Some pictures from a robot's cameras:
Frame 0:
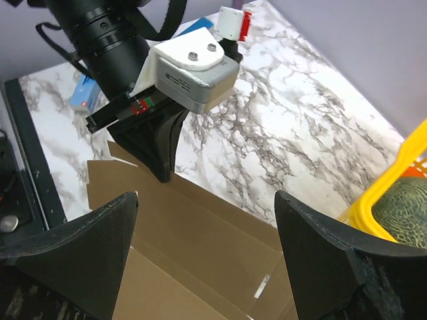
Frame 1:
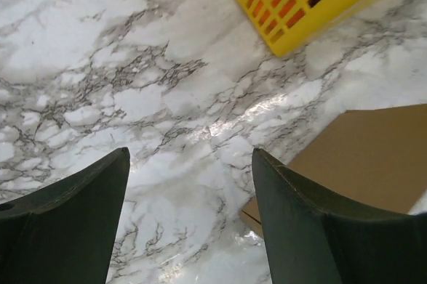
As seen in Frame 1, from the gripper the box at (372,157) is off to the right.
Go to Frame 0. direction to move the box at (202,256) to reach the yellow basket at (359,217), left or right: right
